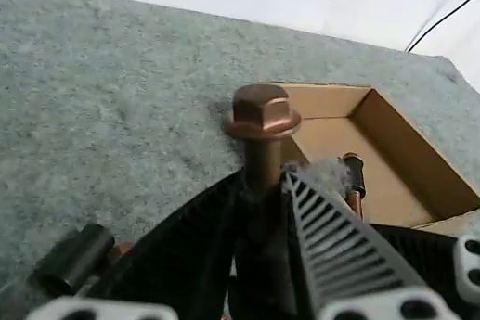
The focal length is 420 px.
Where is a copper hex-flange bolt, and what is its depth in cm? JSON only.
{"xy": [261, 120], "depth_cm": 10.3}
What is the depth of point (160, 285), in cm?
8.5
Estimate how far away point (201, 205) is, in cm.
11.3
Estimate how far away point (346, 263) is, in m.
0.086
